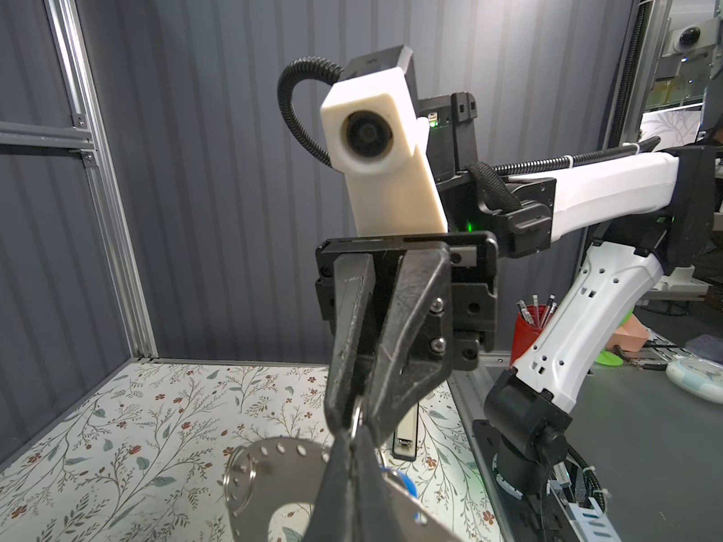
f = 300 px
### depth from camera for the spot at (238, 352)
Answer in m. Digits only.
0.748

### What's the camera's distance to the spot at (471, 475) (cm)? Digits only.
44.3

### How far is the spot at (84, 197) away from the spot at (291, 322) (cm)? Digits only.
48.3

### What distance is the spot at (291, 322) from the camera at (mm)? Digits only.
718

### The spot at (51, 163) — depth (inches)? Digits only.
20.7

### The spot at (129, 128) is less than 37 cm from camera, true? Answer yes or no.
no

